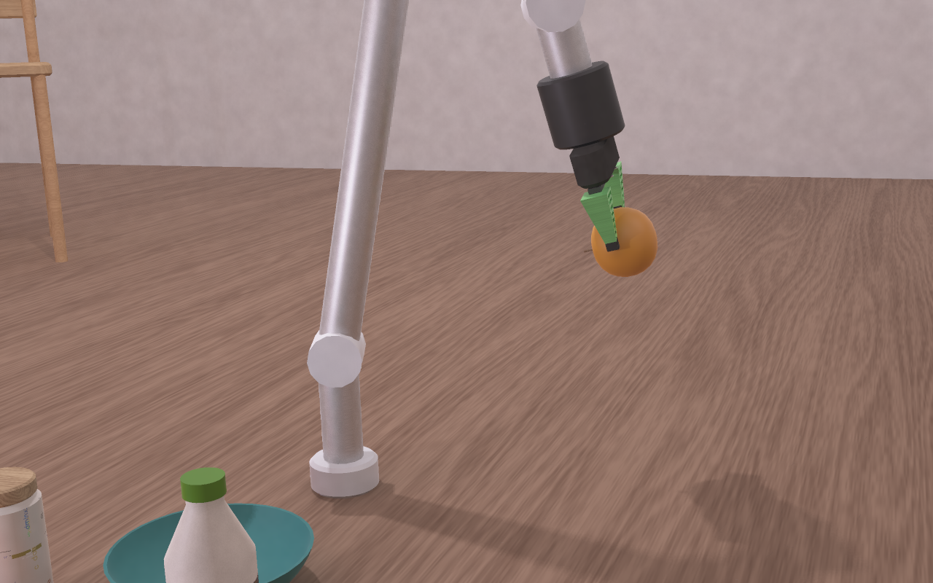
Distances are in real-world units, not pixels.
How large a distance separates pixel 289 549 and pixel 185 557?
275 millimetres

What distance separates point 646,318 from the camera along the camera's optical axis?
71.11 inches

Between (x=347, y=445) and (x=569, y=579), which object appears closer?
(x=569, y=579)

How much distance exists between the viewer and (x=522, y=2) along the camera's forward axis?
3.401 feet

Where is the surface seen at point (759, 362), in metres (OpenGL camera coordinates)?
(0.434, -0.105, -1.542)

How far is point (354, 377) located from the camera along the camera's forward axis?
1094 millimetres

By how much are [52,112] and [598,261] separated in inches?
163.16

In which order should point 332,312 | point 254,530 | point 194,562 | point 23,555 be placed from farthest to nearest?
point 332,312
point 254,530
point 23,555
point 194,562

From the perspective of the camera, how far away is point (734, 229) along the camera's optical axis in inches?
102.21

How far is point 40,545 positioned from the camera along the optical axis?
35.13 inches

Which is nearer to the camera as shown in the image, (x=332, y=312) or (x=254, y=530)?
(x=254, y=530)

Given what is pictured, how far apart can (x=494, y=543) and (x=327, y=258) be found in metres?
1.470

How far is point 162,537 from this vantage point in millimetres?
981

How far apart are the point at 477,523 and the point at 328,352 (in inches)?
9.20

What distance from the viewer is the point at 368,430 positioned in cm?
131.9

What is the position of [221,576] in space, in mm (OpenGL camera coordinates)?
(-165, -191, -699)

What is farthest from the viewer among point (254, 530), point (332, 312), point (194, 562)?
point (332, 312)

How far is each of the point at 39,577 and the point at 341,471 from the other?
0.324m

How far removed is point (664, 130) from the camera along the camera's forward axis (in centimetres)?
364.4

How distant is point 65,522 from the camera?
1087 mm

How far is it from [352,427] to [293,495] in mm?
101

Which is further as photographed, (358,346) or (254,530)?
(358,346)

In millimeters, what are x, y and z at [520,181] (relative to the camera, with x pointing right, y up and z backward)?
(189, 385, -3627)
